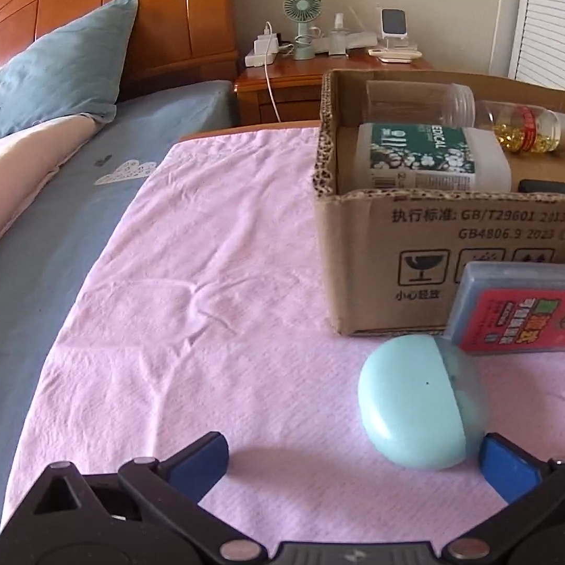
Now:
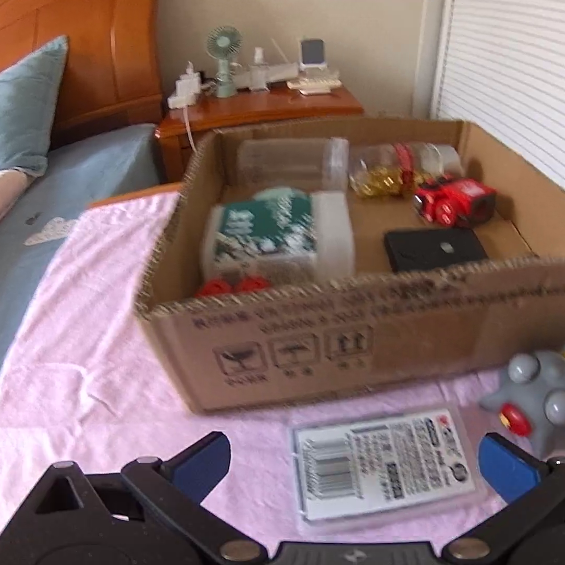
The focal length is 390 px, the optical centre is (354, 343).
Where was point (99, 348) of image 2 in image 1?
[211, 265]
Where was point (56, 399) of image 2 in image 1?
[155, 316]
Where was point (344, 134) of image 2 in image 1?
[466, 84]
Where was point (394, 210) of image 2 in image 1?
[518, 164]
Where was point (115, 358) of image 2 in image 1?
[234, 275]
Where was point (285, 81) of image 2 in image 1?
[365, 48]
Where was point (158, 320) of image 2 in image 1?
[351, 204]
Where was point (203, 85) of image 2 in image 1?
[281, 47]
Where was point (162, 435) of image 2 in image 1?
[299, 356]
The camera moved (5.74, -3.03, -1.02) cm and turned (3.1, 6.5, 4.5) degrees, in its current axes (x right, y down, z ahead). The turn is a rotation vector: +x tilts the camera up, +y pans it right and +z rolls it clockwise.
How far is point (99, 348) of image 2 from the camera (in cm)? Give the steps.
Match in image 1: (211, 265)
Lens distortion: too large to triangulate
Depth ≈ 22.0 cm
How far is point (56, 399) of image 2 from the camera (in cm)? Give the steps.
Match in image 1: (155, 316)
Lens distortion: too large to triangulate
Depth ≈ 19.3 cm
